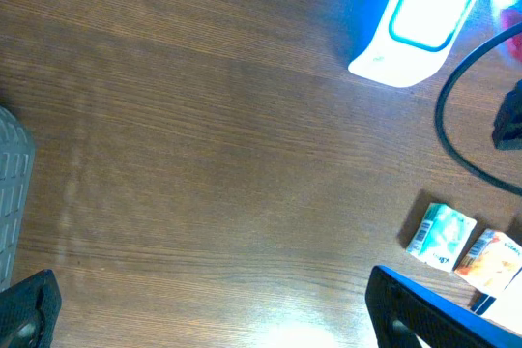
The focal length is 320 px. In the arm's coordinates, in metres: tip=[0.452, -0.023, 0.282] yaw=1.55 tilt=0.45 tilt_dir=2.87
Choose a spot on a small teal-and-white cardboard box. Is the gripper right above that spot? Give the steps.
Small teal-and-white cardboard box: pixel (441, 233)
Going straight down, the gripper lands at: (186, 197)
Offset right in the picture ≈ 0.324 m
Offset up in the picture ≈ -0.041 m
Picture right, in the arm's axes = (cos(yaw), sin(yaw)) = (cos(1.55), sin(1.55)) = (0.021, 1.000)
Picture up, in the arm's axes = (-sin(yaw), cos(yaw)) = (-1.000, 0.021)
Move = offset right × picture right + offset up × picture up = 0.324 × (0.021, 1.000) + (-0.041) × (-1.000, 0.021) = (0.048, 0.323) m
Goal = tip + move = (0.452, -0.023) + (0.048, 0.323) = (0.500, 0.300) m
Distance to move = √(0.048² + 0.323²) = 0.327 m
Lined up (within 0.02 m)? 0.327 ≥ 0.02, so no
